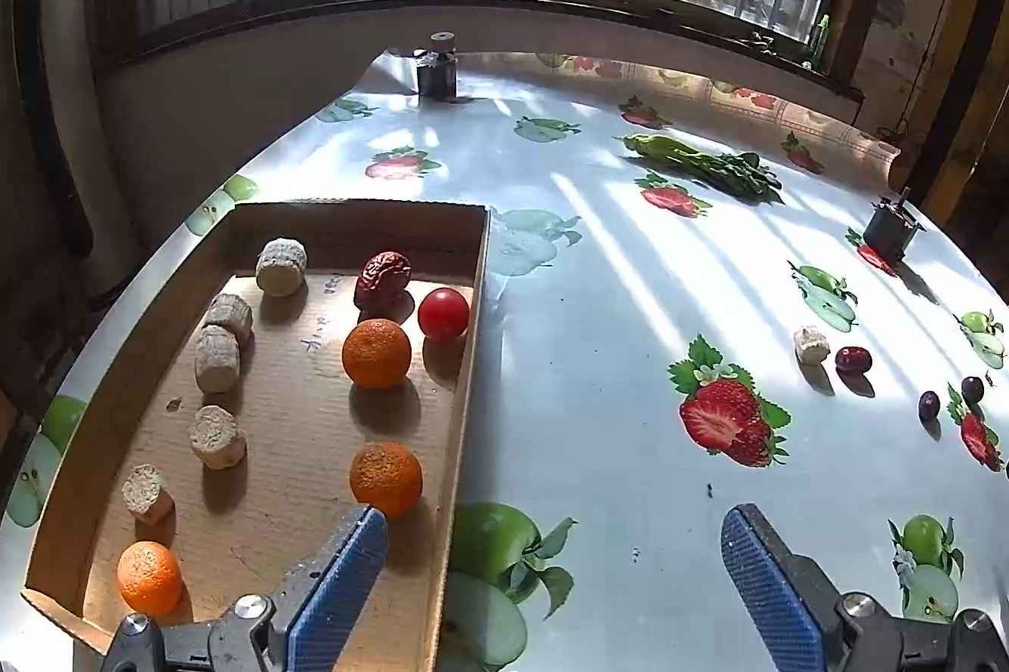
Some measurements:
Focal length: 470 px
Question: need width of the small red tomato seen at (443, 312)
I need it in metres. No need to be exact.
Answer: 0.03

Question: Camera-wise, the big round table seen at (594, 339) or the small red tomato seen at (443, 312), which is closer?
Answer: small red tomato

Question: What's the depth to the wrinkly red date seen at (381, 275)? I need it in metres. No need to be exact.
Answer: 0.26

